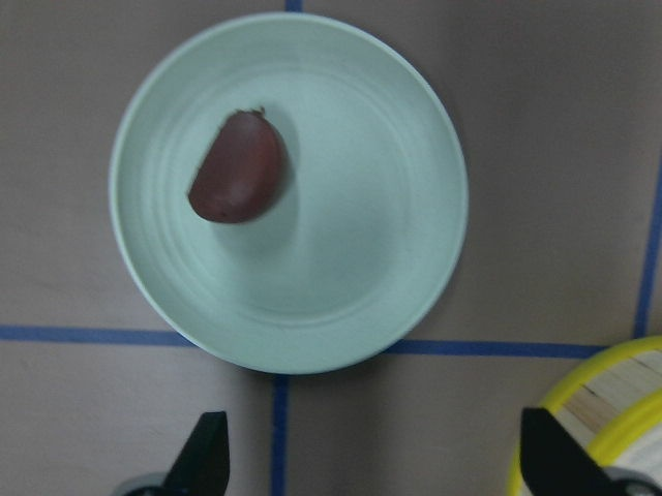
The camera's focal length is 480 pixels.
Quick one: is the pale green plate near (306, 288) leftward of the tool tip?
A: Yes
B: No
A: Yes
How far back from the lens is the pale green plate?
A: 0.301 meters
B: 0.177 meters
A: 0.301 meters
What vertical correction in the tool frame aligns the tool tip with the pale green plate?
up 0.018 meters
